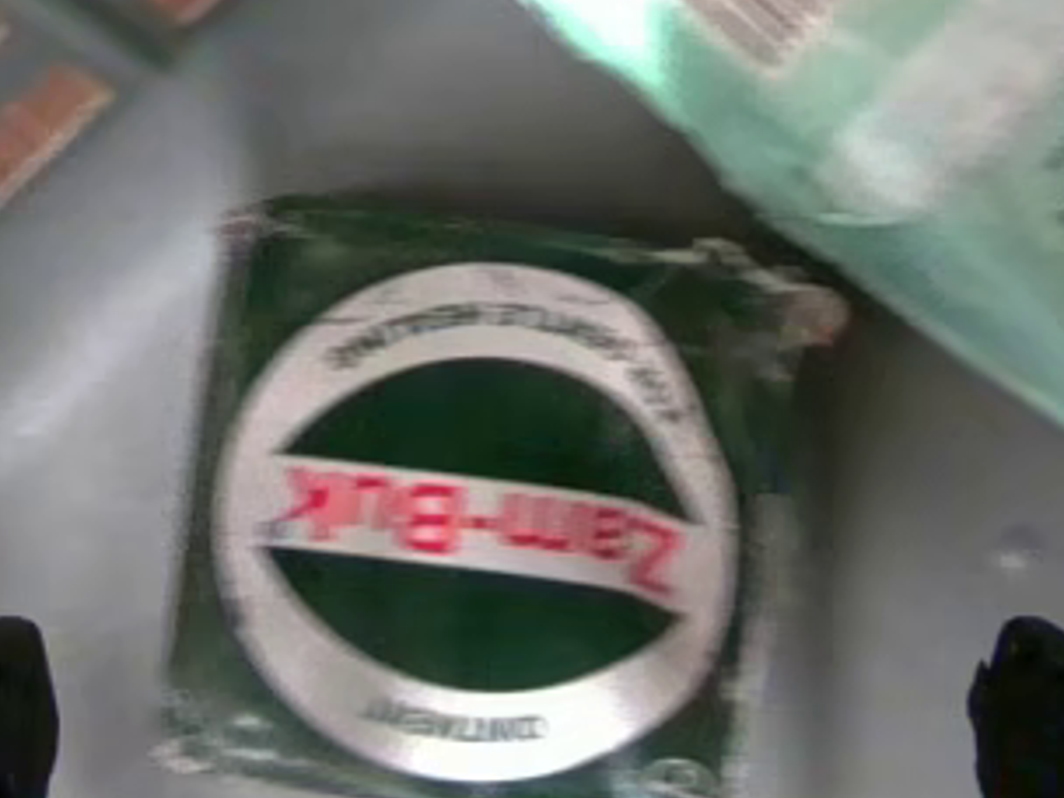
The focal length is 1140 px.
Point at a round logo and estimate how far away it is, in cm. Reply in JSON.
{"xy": [421, 526], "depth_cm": 12.3}
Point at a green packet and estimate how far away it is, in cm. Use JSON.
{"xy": [484, 558], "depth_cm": 12.3}
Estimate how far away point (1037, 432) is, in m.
0.15
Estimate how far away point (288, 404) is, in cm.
12.5
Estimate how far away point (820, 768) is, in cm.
14.6
